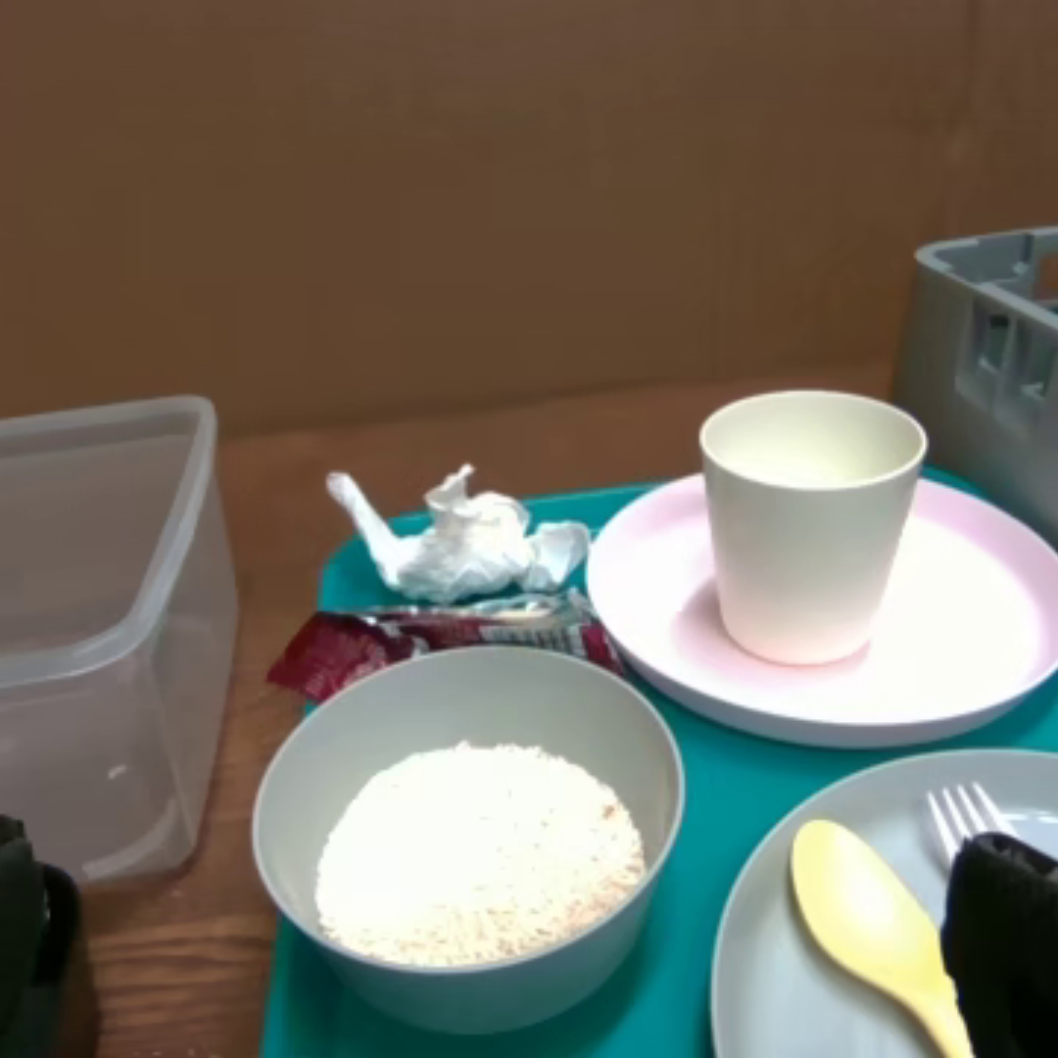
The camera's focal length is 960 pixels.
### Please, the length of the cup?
10.1 centimeters

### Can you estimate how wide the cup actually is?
6.3 centimeters

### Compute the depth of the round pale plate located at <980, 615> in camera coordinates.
37.2 centimeters

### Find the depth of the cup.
36.2 centimeters

